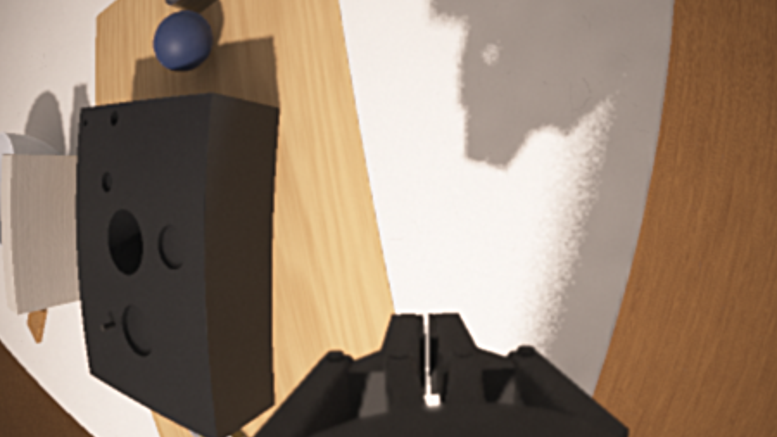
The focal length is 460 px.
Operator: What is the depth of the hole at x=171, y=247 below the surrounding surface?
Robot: 0.4 centimetres
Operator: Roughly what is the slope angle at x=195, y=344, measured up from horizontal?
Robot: 0 deg
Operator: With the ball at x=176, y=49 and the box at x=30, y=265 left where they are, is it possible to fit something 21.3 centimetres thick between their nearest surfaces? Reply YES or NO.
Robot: NO
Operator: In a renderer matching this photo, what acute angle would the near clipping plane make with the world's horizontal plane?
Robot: 23 deg
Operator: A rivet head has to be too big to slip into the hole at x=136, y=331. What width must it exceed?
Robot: 3.4 centimetres
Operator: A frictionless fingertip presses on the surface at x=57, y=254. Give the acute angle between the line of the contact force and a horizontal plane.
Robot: 0 deg
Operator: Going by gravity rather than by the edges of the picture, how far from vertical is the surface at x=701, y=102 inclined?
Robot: 90 deg
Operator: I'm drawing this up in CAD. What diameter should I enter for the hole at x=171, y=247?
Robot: 2.5 centimetres
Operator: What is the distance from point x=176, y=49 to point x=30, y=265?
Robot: 21.8 centimetres
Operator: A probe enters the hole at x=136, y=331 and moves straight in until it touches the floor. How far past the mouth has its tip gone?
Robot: 0.4 centimetres
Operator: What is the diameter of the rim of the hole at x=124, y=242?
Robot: 4.1 centimetres
